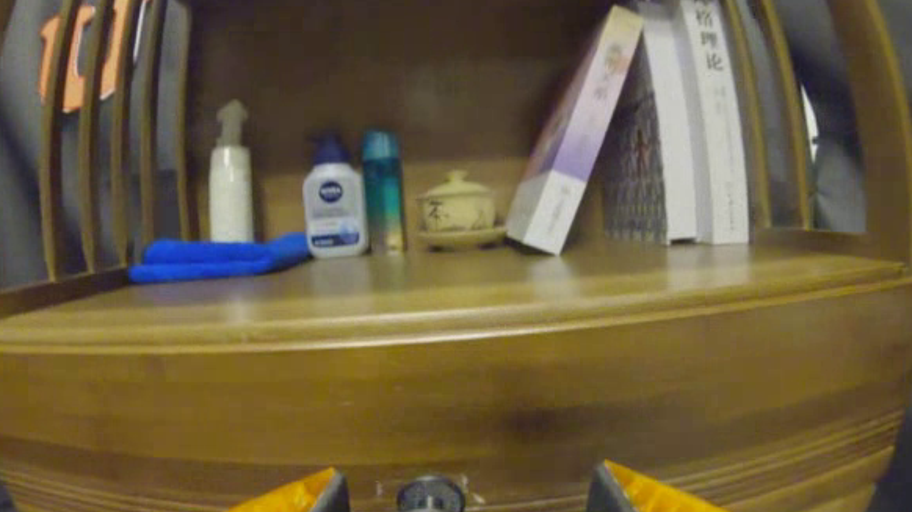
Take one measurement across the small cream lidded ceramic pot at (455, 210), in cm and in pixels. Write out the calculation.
Real size ≈ 7.2 cm
Opposite edges: (419, 218), (496, 202)
Apparent size = √((496 − 419)² + (218 − 202)²) = 79 px
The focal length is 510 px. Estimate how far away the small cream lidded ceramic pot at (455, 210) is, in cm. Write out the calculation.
Distance from the camera = focal length × real size ÷ apparent size = 510 × 7.2 ÷ 79 = 46.5 cm
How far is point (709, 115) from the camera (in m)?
0.328
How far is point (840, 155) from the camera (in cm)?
68.6
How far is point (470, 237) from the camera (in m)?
0.457
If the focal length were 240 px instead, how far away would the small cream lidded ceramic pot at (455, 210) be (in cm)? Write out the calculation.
Distance from the camera = focal length × real size ÷ apparent size = 240 × 7.2 ÷ 79 = 21.9 cm
